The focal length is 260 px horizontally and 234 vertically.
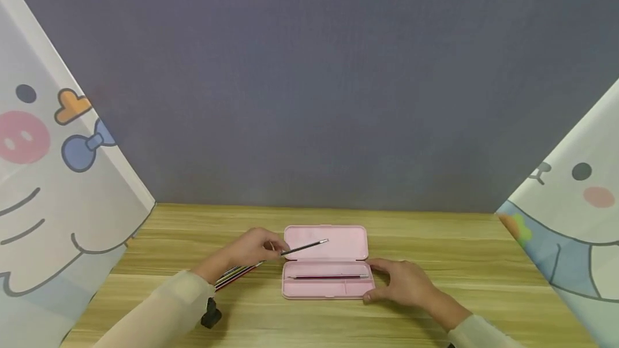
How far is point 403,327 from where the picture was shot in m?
0.51

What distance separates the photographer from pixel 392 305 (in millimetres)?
537

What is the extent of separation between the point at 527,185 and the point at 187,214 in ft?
2.95

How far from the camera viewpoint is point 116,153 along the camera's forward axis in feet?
1.93

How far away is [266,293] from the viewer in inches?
21.63

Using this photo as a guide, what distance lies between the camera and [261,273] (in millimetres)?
585

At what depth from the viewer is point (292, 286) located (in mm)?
561

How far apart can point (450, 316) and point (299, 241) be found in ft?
1.06

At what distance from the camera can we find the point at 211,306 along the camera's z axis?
0.42m

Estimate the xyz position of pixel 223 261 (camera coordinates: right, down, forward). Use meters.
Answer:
(-0.151, 0.170, 0.450)

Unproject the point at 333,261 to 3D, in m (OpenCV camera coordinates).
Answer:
(0.056, 0.227, 0.602)

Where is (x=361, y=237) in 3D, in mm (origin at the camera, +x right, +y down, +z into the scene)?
(126, 170, 631)

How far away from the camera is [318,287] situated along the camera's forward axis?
0.56 meters

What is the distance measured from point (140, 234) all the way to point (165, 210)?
97 millimetres

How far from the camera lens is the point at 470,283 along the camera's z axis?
58.0 cm
